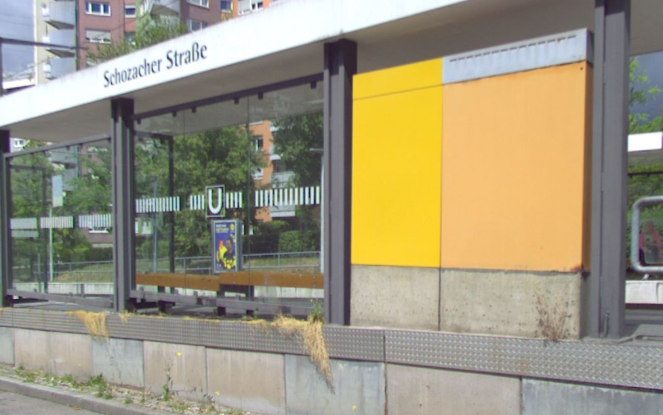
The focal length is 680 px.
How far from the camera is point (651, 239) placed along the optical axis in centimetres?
421

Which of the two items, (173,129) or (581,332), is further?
(173,129)

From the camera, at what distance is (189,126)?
33.8ft

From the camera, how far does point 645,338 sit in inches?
171

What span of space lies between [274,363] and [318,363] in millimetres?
632

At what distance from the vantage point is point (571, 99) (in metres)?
4.46

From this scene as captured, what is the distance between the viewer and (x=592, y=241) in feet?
14.2

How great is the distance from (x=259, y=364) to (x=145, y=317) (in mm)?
2171

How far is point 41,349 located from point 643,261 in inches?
325

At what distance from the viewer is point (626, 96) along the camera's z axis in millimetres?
4255

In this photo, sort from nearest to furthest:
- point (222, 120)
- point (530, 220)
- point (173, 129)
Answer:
1. point (530, 220)
2. point (222, 120)
3. point (173, 129)

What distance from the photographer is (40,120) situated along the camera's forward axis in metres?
9.87

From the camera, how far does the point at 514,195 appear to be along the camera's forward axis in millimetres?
4712

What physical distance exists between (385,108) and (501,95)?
1.03 meters

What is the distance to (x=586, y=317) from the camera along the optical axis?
4.31 metres

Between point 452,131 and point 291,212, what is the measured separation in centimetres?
6069

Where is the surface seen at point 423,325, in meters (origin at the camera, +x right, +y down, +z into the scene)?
(0.71, 0.88, 5.15)

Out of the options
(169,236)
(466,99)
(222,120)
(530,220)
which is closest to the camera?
(530,220)

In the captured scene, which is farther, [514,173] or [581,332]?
[514,173]

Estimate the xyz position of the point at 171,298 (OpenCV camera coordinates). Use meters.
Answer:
(-1.79, 1.00, 7.58)

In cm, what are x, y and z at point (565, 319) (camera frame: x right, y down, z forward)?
(155, 72, 440)

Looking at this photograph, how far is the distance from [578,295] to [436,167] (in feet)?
4.67
